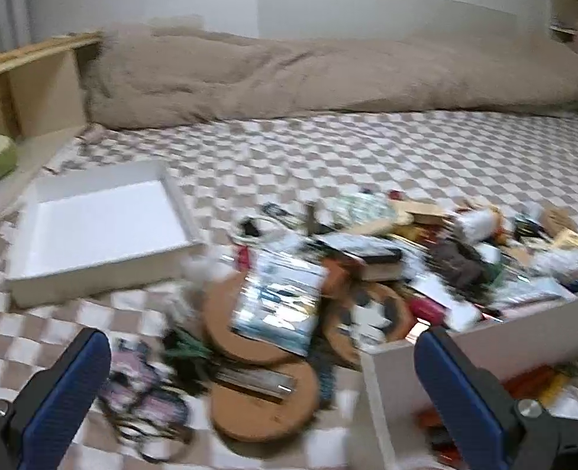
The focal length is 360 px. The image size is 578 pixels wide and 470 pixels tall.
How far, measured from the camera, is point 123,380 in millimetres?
290

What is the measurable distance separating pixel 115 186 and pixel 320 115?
2.089ft

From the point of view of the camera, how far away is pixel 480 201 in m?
0.623

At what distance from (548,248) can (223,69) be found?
954mm

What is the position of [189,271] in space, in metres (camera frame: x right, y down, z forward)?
(-0.106, 0.040, 0.376)

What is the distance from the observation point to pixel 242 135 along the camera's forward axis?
0.901 meters

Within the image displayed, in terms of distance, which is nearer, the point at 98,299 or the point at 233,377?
the point at 233,377

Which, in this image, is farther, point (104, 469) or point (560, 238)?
point (560, 238)

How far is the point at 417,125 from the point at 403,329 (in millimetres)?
771

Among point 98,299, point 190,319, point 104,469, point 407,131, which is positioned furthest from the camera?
point 407,131

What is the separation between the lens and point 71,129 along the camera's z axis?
3.018 feet

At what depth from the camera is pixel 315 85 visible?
1.035 metres

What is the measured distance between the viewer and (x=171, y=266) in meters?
0.448

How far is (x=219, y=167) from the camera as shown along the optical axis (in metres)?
0.759

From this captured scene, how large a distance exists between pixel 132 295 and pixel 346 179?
17.87 inches

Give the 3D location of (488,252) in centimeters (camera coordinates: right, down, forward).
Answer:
(29.6, 2.7, 47.8)

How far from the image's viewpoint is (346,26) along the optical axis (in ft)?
3.931

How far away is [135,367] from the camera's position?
29.2 centimetres

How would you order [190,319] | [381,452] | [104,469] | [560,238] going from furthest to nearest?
[560,238], [190,319], [104,469], [381,452]

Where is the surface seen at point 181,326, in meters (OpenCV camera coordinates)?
(-0.106, 0.091, 0.341)

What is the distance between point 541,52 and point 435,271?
53.84 inches

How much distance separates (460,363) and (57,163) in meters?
0.901
